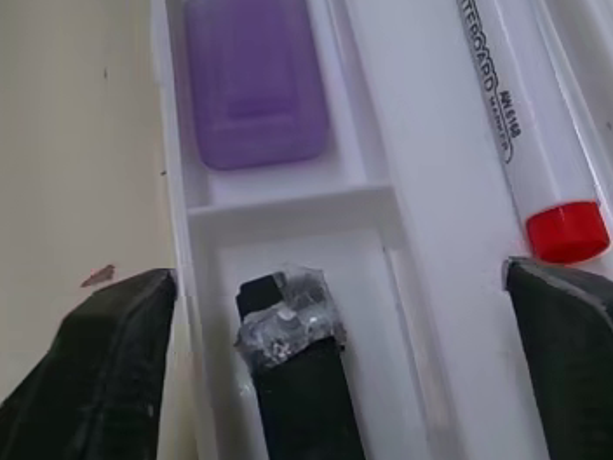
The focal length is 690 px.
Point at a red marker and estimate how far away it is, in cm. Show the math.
Position in the image: (498, 39)
Edge pixels: (466, 38), (535, 18)
Size in the image = √((535 − 466)² + (38 − 18)²) = 72 px
True size ≈ 1.4 cm
Distance from the camera = focal length × true size / size in the image = 690 × 1.4 / 72 = 13.4 cm
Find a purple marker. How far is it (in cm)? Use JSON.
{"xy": [246, 4], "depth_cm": 14.1}
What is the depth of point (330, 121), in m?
0.143
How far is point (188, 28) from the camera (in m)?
0.145
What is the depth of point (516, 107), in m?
0.134
